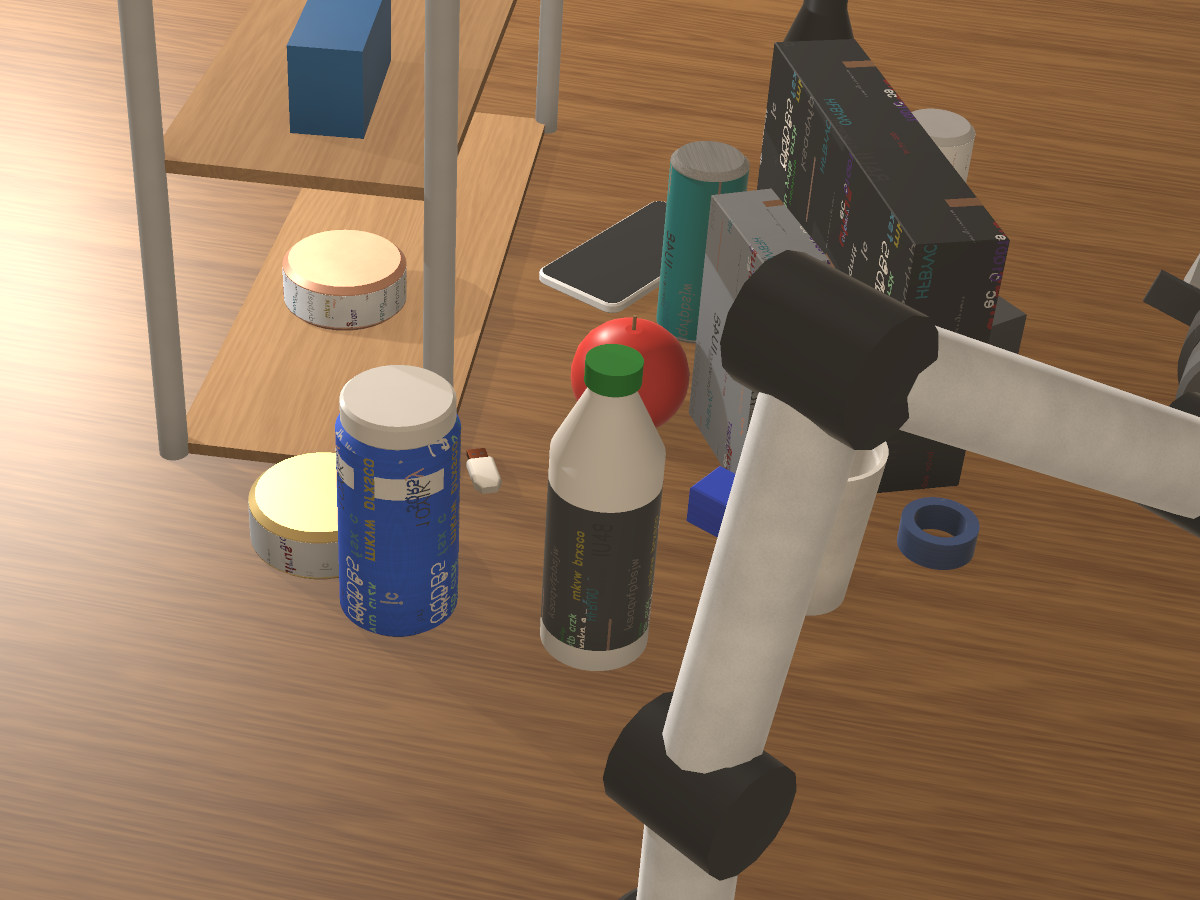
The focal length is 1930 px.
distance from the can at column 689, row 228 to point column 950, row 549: 1 ft
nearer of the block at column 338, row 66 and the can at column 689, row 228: the block
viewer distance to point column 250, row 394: 4 ft
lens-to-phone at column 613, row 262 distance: 5 ft
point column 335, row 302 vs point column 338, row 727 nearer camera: point column 338, row 727
